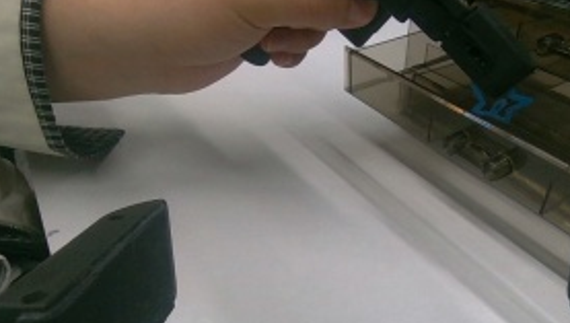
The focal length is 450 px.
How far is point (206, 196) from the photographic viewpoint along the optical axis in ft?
0.858

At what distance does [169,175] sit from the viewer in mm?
279

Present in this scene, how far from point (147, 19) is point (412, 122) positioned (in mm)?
146

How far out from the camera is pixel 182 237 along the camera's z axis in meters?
0.233

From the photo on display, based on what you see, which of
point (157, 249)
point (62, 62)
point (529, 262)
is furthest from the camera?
point (62, 62)

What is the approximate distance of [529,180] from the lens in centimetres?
18.5

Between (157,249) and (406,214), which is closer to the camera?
(157,249)

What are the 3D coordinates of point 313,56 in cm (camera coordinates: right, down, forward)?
(2.9, -10.1, 43.8)

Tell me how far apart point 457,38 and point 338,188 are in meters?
0.106

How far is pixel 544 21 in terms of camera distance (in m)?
0.218

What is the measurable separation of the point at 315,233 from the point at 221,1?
121 mm

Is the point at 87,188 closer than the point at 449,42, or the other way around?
the point at 449,42

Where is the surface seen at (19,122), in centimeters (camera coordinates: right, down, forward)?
(-13.6, -2.0, 24.3)

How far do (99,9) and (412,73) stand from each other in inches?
7.64

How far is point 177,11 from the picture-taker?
0.214 metres

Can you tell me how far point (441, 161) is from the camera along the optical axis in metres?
0.284

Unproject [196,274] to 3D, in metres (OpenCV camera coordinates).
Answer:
(-0.041, 0.053, 0.212)

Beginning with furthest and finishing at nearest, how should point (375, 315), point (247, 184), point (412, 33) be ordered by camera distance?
point (412, 33), point (247, 184), point (375, 315)

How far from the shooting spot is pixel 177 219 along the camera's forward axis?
0.803 feet

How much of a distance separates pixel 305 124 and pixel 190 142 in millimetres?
82

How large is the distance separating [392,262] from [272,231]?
0.063 m

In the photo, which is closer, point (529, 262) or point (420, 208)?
point (529, 262)

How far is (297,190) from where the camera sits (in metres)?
0.264
